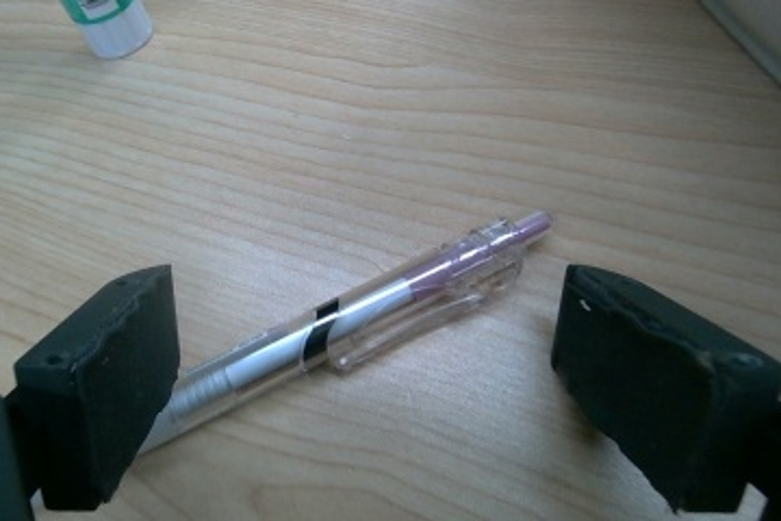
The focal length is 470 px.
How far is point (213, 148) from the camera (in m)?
0.14
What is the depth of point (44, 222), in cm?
14.2
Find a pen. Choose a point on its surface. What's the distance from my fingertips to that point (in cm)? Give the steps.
Where the fingertips would meet: at (363, 287), depth ≈ 11.2 cm
Pen: at (346, 324), depth ≈ 10.5 cm
Forward = object depth − fingertip depth = 10.5 − 11.2 = -0.7 cm
Right of the fingertips ≈ -0.4 cm
Down from the fingertips ≈ 0.8 cm
Total distance = √(forward² + right² + down²) = √((-0.7)² + (-0.4)² + 0.8²) = 1.1 cm
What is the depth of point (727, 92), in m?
0.13
